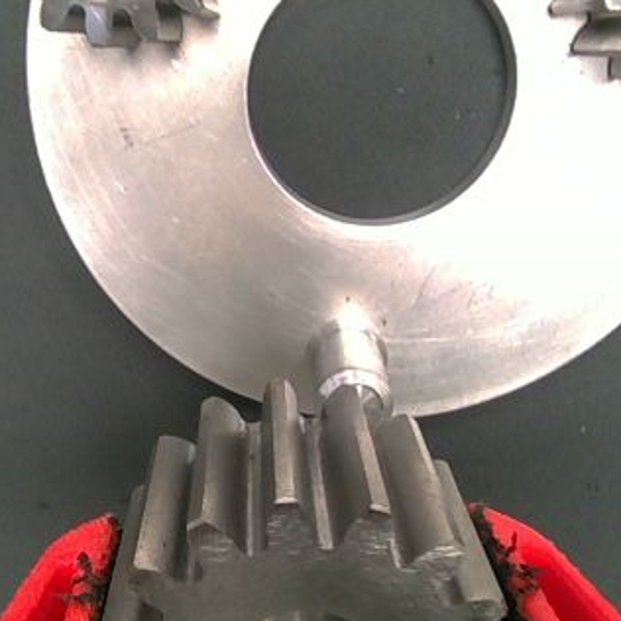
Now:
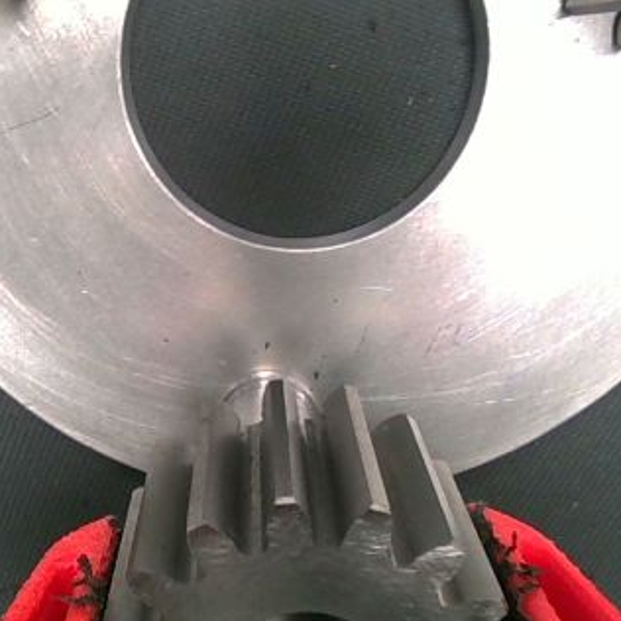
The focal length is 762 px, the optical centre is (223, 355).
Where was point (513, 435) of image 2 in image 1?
[533, 369]
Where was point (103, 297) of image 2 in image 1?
[224, 263]
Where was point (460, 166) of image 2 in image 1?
[494, 165]
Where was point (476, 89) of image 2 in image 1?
[506, 108]
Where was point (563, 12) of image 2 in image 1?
[571, 53]
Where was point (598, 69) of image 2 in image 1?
[595, 95]
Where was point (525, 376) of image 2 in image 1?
[543, 322]
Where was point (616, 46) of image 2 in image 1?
[610, 77]
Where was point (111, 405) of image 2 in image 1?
[226, 346]
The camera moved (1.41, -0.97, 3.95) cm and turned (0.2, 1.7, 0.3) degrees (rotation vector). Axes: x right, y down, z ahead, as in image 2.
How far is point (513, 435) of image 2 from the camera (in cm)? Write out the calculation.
Same point in image 1: (533, 369)
Lens distortion: small
Without the rotation = (533, 369) rotated by (-0.2, -1.7, -0.3) degrees = (507, 370)
Disparity in y = 370 - 435 = -65 px
Pixels from centre = 370 - 355 = 15 px
Depth = (focal length × move down - pixels from centre × move ahead) / disparity = (762 × (-0.97) - 15 × 3.95) / (-65) = (-739.14 - 59.25) / (-65) = -798.39 / (-65) = 12.3 cm
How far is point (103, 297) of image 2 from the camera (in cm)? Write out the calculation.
Same point in image 1: (224, 263)
Lens distortion: small
Without the rotation = (224, 263) rotated by (-0.2, -1.7, -0.3) degrees = (201, 266)
Disparity in x = 201 - 103 = 98 px
Pixels from centre = 201 - 223 = -22 px
Depth = (focal length × move right - pixels from centre × move ahead) / disparity = (762 × 1.41 - (-22) × 3.95) / 98 = (1074.42 - (-86.9)) / 98 = 1161.32 / 98 = 11.9 cm
